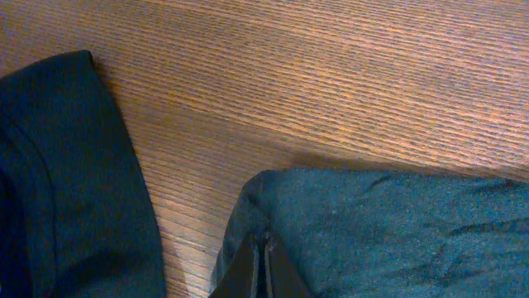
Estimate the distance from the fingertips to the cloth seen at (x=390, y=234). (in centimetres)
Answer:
7.0
